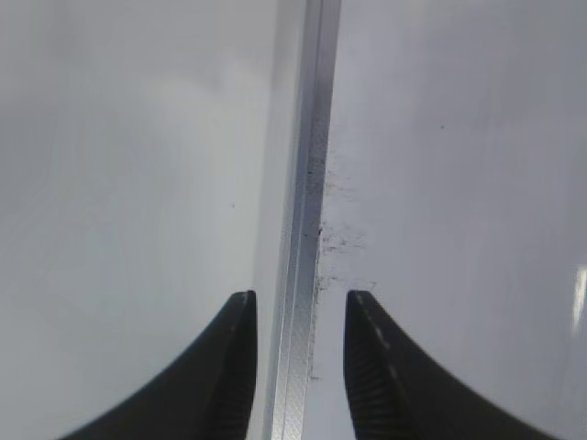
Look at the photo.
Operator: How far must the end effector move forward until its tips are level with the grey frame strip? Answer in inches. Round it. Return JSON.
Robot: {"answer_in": 3}
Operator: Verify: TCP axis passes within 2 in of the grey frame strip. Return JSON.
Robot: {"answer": false}
